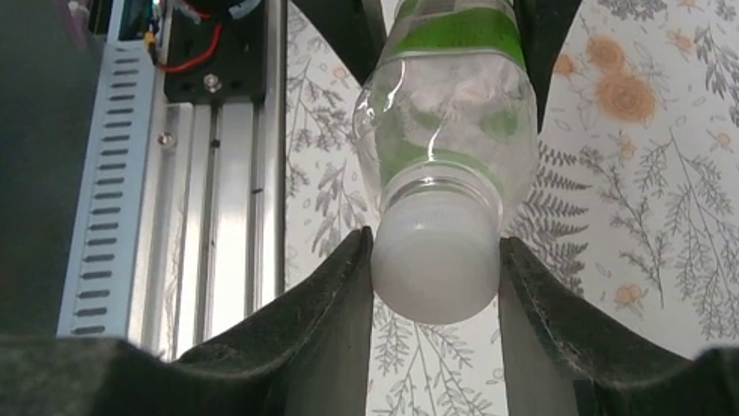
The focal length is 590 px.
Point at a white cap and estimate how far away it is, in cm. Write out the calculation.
Position in the image: (437, 238)
Opposite edges: (435, 192), (435, 323)
Apparent size = 323 - 192 = 131 px
Real size ~ 3.3 cm
Depth = focal length * real size / apparent size = 590 * 3.3 / 131 = 14.9 cm
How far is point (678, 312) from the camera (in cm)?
38.1
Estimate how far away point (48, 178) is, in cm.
39.6
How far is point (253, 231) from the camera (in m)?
0.39
